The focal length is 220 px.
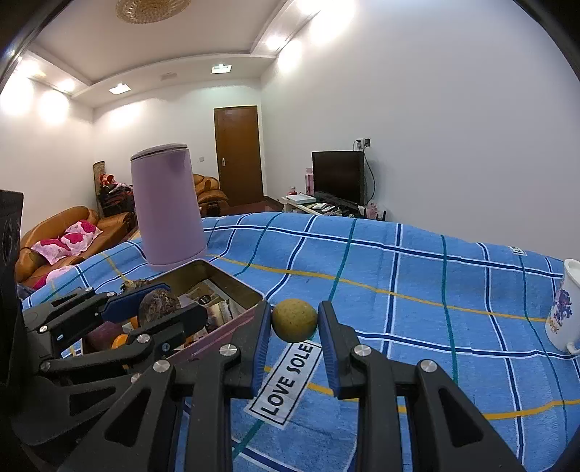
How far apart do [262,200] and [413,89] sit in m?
3.726

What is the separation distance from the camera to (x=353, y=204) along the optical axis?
5.698ft

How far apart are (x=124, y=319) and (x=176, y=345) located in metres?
0.056

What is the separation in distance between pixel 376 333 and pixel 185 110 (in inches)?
182.03

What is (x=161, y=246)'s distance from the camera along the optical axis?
35.8cm

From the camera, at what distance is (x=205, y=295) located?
0.290m

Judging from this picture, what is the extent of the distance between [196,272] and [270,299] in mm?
118

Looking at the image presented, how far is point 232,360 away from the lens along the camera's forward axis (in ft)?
0.239

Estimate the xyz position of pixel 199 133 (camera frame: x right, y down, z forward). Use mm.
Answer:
(-1789, -2215, 3545)

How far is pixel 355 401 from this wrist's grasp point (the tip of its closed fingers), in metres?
0.099

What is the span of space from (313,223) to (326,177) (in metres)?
1.808

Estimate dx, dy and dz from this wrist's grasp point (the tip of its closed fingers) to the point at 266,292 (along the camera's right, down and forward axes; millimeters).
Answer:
(-37, 20, 169)

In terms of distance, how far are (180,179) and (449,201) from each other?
4.513ft

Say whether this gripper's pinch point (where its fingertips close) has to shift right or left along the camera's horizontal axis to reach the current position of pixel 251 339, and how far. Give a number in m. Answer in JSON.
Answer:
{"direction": "left", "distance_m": 0.019}

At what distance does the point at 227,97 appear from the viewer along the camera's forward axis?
347.6 centimetres

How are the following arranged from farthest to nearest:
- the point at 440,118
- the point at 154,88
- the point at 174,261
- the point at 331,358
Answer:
the point at 154,88 > the point at 440,118 > the point at 174,261 > the point at 331,358

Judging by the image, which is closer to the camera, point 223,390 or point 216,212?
point 223,390

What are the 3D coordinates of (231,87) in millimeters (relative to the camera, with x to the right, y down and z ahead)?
(-1232, -3228, 3419)

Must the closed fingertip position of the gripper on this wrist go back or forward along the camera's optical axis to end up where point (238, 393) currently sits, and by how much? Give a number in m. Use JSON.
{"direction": "back", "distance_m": 0.064}

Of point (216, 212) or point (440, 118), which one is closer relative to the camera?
point (440, 118)

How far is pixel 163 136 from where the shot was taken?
3266 mm

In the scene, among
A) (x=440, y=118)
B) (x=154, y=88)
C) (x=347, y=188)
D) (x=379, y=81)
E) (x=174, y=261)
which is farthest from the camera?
(x=154, y=88)

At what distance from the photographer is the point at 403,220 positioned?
4.828 ft

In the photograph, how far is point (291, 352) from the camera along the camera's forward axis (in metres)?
0.200

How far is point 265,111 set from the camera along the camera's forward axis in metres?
3.588

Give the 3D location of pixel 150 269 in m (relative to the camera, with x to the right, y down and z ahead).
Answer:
(-0.286, 0.037, 0.379)

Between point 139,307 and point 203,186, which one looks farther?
point 203,186
